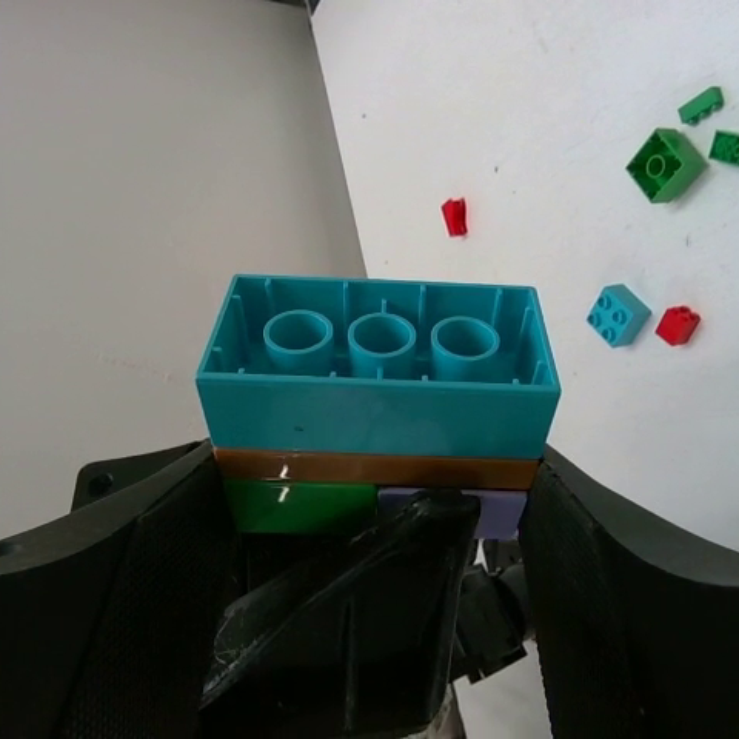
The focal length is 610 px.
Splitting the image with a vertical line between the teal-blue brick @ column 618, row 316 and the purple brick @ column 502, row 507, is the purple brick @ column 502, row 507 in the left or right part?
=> Left
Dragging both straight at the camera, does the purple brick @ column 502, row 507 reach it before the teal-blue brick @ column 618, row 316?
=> Yes
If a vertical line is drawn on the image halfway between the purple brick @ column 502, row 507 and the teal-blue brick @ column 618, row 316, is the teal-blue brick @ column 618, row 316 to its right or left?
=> Right
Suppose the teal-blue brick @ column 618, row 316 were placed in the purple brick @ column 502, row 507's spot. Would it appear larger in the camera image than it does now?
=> Yes
